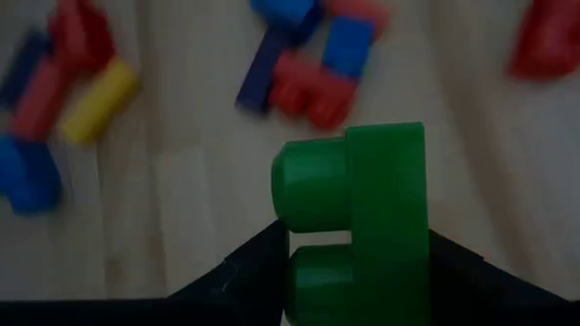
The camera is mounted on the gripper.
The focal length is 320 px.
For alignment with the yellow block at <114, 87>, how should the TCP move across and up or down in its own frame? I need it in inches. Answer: Left: 7.1 in, up: 1.4 in
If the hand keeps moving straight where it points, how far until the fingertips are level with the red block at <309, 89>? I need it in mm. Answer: 152 mm
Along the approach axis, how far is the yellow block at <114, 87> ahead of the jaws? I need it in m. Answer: 0.182 m
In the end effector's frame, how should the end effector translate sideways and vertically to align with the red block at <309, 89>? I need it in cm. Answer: Left: 1.6 cm, up: 3.5 cm
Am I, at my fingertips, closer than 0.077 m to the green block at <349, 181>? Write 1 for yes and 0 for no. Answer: 1
